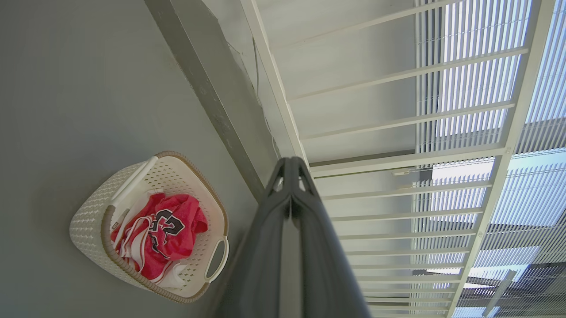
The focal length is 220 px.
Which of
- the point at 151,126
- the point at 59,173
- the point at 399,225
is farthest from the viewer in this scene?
the point at 399,225

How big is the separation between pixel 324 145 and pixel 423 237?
2.474 feet

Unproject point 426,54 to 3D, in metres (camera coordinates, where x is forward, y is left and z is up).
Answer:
(0.762, -0.519, 0.351)

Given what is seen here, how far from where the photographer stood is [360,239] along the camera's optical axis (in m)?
1.283

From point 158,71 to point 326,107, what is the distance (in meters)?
0.745

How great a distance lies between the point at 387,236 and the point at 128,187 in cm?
133.2

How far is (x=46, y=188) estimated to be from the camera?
13.30 inches

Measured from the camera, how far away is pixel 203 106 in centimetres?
75.1

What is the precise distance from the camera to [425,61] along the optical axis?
0.767 meters

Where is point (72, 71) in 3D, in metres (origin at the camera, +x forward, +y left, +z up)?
(0.395, 0.402, 0.156)

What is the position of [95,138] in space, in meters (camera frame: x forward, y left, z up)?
(0.422, 0.374, 0.027)

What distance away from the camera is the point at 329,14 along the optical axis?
82.1 cm

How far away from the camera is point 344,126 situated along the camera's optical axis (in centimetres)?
112.5

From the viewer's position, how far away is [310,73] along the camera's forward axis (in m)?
1.003

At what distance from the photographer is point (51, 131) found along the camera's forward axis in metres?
0.354

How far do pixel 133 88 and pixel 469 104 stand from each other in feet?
3.616

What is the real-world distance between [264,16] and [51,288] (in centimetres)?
96.5

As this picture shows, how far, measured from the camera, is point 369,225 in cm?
125.6

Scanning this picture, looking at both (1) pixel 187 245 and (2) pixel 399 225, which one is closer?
(1) pixel 187 245

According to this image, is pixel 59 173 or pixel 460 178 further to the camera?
pixel 460 178

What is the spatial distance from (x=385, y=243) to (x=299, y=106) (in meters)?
0.994

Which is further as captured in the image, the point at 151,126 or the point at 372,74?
the point at 372,74

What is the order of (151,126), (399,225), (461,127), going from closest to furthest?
(151,126), (461,127), (399,225)
